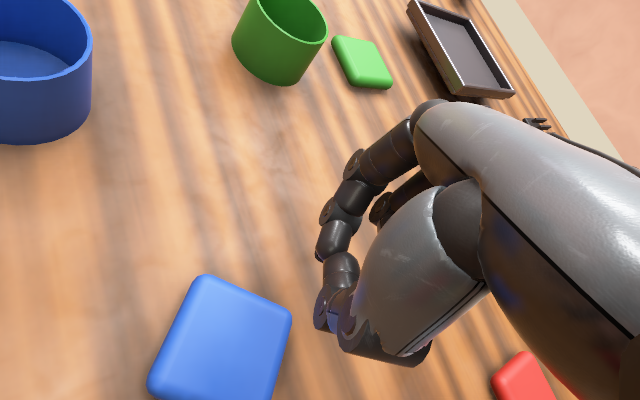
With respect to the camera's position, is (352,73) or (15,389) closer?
(15,389)

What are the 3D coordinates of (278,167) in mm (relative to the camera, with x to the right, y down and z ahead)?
(-36, -28, 313)

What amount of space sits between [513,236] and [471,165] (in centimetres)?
2.5

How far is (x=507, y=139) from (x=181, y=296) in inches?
8.11

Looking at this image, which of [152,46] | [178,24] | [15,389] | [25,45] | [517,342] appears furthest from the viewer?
[517,342]

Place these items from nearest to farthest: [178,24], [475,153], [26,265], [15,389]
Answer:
1. [475,153]
2. [15,389]
3. [26,265]
4. [178,24]

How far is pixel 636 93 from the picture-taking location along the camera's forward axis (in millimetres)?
3847

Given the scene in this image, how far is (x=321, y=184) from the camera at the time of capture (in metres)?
0.33

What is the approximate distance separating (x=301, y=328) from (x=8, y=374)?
0.16m

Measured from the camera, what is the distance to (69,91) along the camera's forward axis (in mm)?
203

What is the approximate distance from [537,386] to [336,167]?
281 mm

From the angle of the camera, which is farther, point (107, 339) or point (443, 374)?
point (443, 374)

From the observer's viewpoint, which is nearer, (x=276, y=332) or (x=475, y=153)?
(x=475, y=153)

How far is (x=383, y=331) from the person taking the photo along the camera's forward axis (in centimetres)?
10.1

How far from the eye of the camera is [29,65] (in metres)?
0.23

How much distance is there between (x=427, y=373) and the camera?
11.88 inches

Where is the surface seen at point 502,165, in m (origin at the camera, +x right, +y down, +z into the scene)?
(0.040, -0.007, 0.078)

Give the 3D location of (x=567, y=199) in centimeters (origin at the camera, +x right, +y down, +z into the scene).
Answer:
(4.3, 0.0, 6.3)

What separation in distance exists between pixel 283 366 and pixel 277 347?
0.95 inches

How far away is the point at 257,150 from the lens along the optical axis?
1.014 feet

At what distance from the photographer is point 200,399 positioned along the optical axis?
0.630 feet

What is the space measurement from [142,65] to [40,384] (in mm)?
224

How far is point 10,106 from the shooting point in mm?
188
